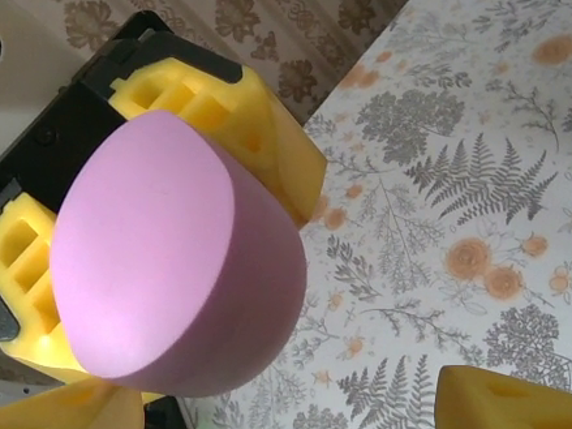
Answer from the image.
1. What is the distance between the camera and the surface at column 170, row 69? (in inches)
5.0in
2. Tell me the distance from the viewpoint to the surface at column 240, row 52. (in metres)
0.731m
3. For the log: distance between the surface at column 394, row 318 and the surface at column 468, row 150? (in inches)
7.4in
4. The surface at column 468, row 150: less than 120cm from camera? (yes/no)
yes
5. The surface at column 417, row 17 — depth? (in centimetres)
69.1cm
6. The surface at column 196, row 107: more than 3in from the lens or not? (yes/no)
yes
